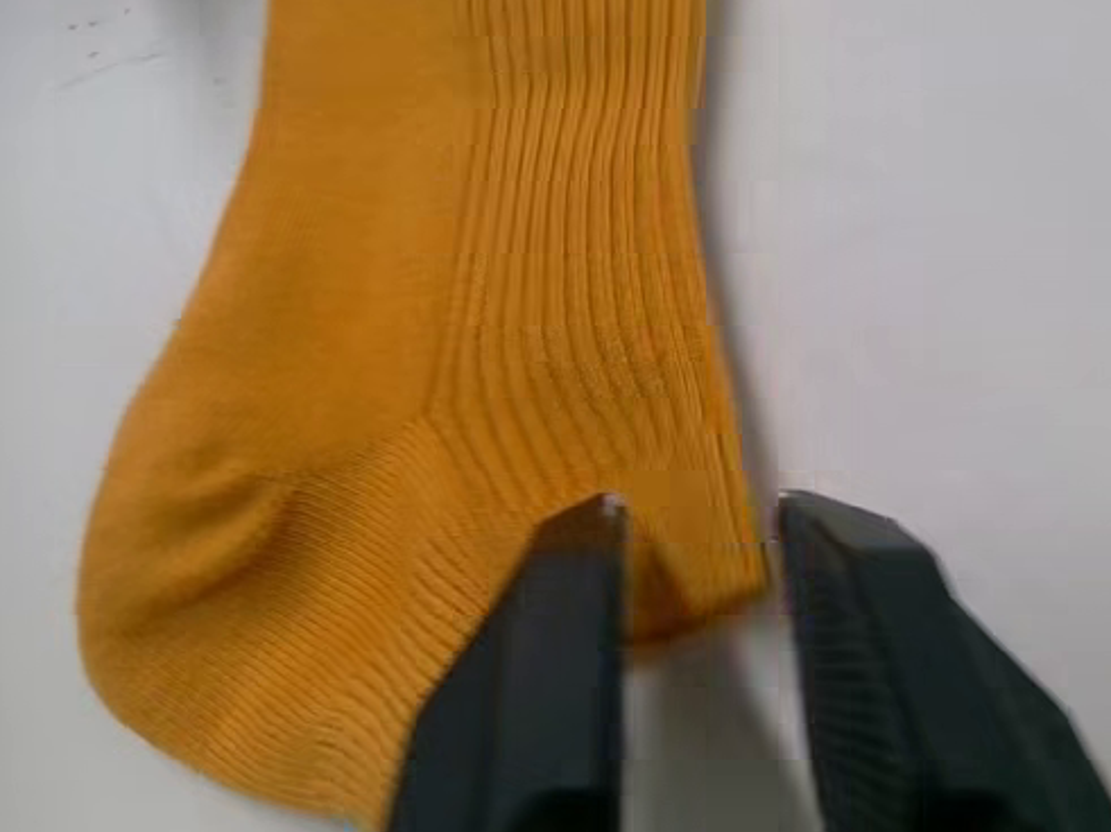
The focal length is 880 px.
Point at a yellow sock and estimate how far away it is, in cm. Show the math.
Pixel: (444, 338)
Endpoints: (161, 359), (720, 359)
Apparent size = 720 − 161 = 559 px
Physical size ≈ 7.6 cm
Distance from the camera = focal length × physical size ÷ apparent size = 880 × 7.6 ÷ 559 = 12.0 cm
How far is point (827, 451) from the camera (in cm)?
10.8
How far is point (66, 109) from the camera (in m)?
0.169
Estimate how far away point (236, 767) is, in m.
0.103
